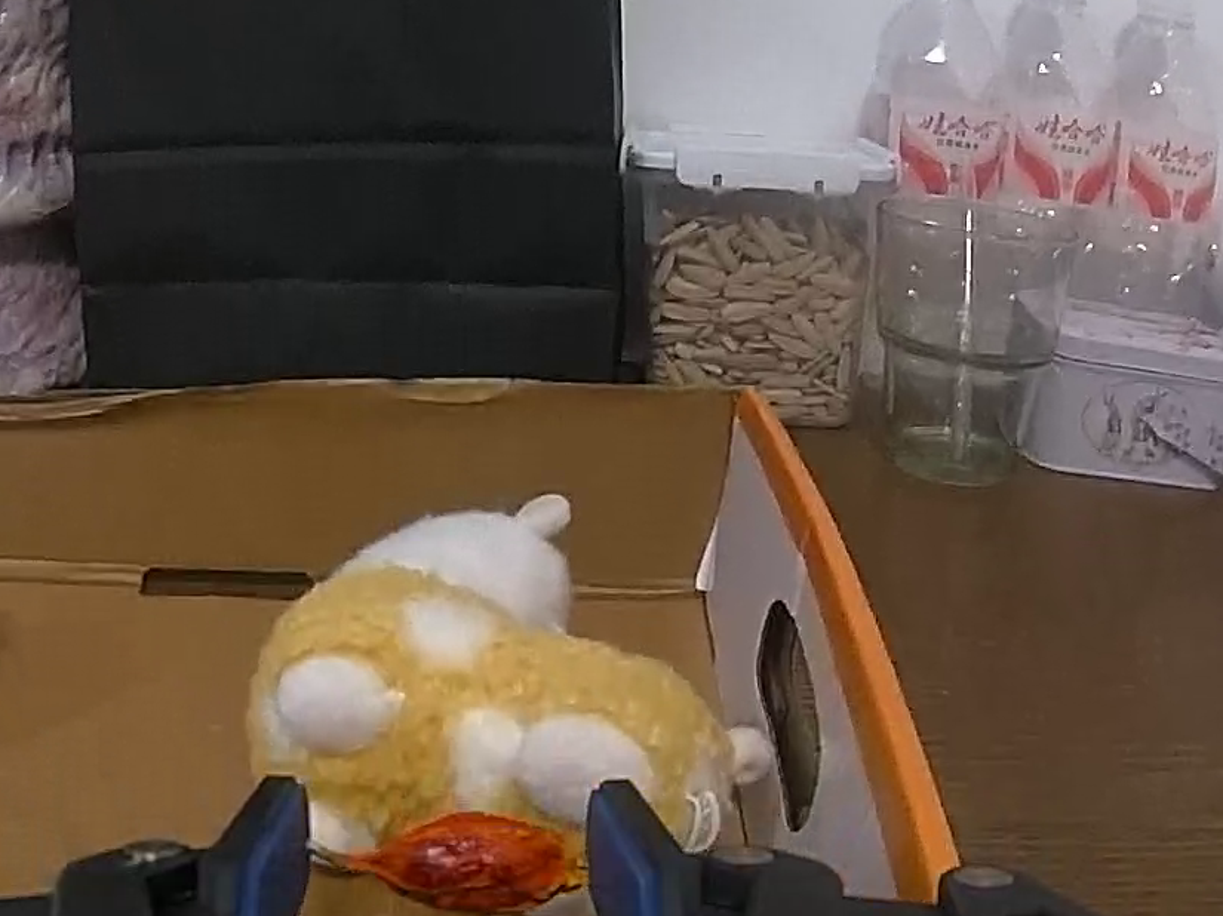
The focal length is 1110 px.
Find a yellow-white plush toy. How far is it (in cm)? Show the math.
Pixel: (433, 701)
Edge pixels: (336, 863), (599, 642)
Size in pixels = √((599 − 336)² + (863 − 642)²) = 344 px
True size ≈ 7.0 cm
Depth = focal length × true size / size in pixels = 1110 × 7.0 / 344 = 22.6 cm
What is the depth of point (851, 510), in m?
0.399
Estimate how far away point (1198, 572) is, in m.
0.343
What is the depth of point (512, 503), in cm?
33.2
